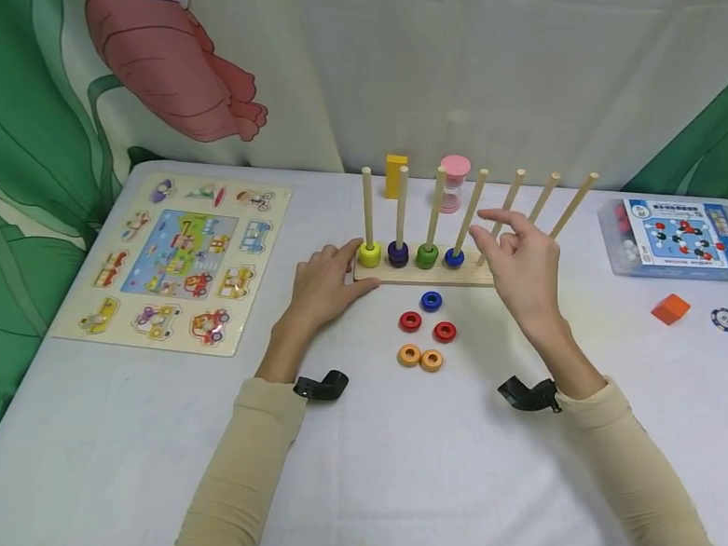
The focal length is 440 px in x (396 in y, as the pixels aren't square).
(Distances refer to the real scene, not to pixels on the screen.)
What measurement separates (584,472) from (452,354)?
208mm

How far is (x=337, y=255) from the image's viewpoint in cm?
59.3

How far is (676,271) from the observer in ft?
1.92

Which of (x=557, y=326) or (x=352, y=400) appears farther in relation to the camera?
(x=352, y=400)

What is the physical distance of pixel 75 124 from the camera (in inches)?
24.70

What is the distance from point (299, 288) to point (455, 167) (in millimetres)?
276

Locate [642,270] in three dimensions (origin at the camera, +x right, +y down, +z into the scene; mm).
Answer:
(400, -4, 581)

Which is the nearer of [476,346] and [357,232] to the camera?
[476,346]

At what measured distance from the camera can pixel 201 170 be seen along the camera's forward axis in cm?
72.9

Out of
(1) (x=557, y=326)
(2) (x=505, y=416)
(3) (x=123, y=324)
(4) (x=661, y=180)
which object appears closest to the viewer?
(1) (x=557, y=326)

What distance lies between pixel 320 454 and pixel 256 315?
0.684ft

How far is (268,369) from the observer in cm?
49.4

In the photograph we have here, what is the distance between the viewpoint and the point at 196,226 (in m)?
0.66

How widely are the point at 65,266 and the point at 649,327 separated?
79.0cm

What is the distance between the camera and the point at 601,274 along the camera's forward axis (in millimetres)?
607

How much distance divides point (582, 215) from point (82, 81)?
0.74m

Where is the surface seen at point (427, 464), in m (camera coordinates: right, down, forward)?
(0.071, 0.236, 0.484)

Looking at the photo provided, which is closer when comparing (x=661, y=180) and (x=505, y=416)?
(x=505, y=416)

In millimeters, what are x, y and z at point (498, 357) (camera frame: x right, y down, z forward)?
(171, 120, 540)

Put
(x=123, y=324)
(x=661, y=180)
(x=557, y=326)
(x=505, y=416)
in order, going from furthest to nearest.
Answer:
(x=661, y=180) > (x=123, y=324) > (x=505, y=416) > (x=557, y=326)

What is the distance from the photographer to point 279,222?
0.67 metres

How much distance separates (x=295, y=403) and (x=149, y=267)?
0.30 meters

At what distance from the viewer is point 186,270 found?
624 mm
